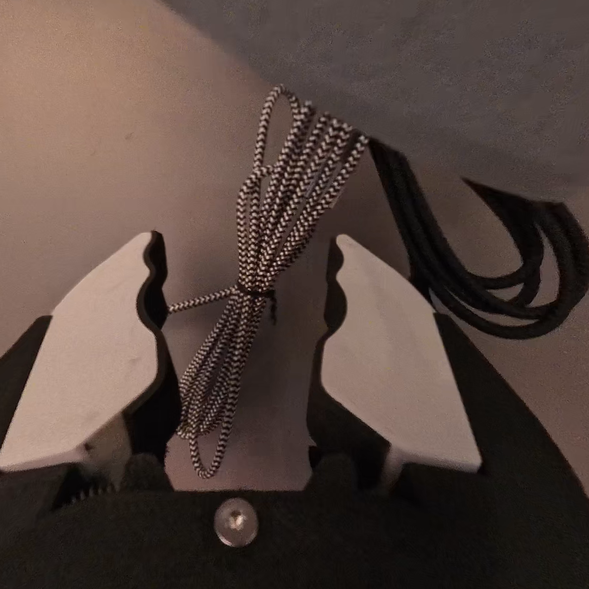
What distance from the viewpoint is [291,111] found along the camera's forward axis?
0.166 metres

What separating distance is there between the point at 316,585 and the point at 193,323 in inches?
5.56

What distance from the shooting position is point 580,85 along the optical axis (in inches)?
1.14

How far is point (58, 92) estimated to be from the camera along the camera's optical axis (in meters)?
0.143

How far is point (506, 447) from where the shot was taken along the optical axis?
0.070 metres

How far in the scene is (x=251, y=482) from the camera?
201mm

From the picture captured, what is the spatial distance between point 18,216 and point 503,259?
0.770ft

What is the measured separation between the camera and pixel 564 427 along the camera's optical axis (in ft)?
0.761

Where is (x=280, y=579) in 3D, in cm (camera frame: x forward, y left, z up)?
(4.8, 0.3, -3.4)

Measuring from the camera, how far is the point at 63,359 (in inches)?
2.91

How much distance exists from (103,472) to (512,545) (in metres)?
0.063

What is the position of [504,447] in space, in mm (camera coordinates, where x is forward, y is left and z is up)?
(70, -34, -25)

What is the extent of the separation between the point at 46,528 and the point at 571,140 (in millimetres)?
73

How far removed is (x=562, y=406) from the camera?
0.229 meters

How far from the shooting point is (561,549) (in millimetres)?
59

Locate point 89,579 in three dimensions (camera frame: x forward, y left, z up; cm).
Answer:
(4.5, 2.5, -3.4)
